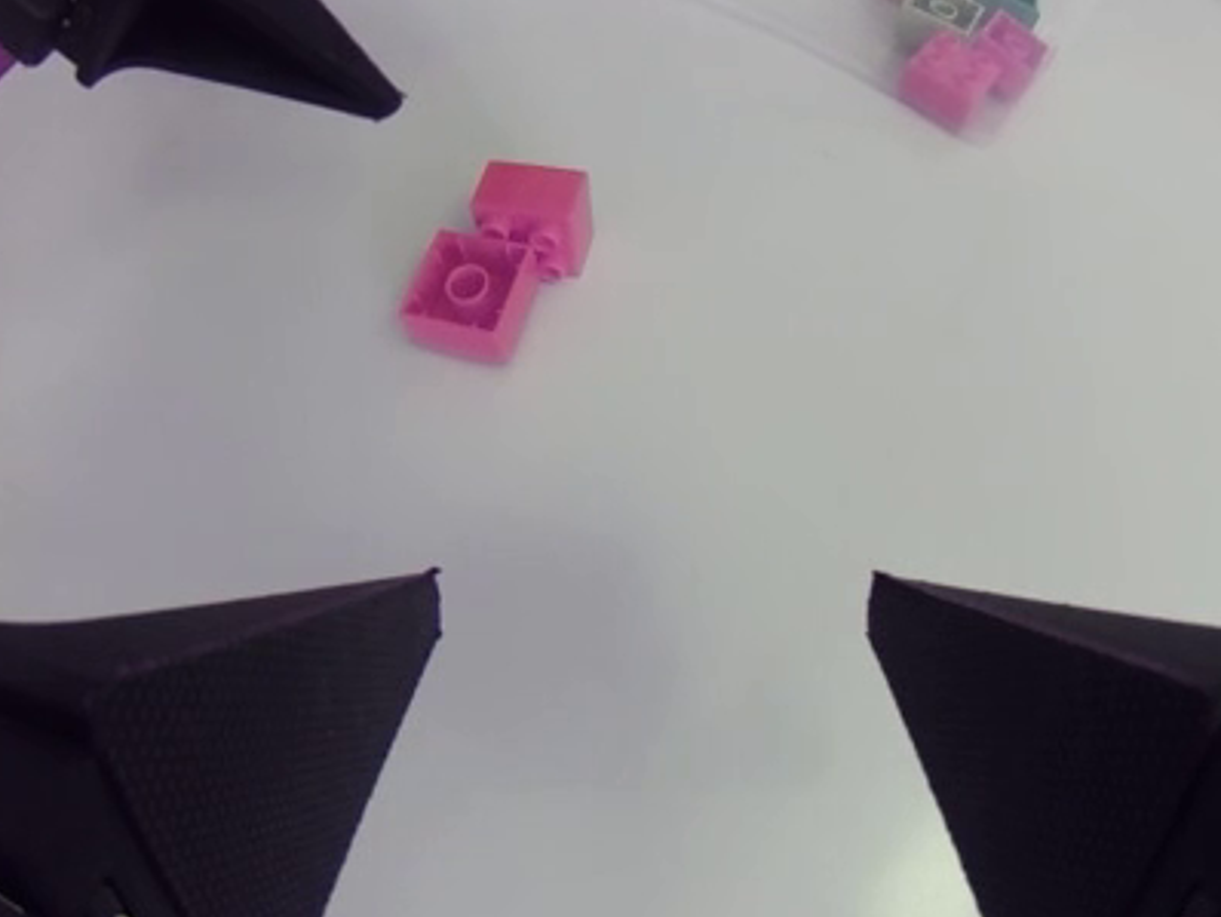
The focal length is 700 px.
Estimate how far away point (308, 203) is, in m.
0.23
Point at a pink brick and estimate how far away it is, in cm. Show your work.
Position in the image: (467, 299)
Opposite edges: (451, 353), (489, 237)
Size in pixels = √((489 - 451)² + (353 - 237)²) = 122 px
Real size ≈ 3.7 cm
Depth = focal length × real size / size in pixels = 700 × 3.7 / 122 = 21.2 cm
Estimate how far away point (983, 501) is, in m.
0.20
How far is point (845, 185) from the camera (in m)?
0.24
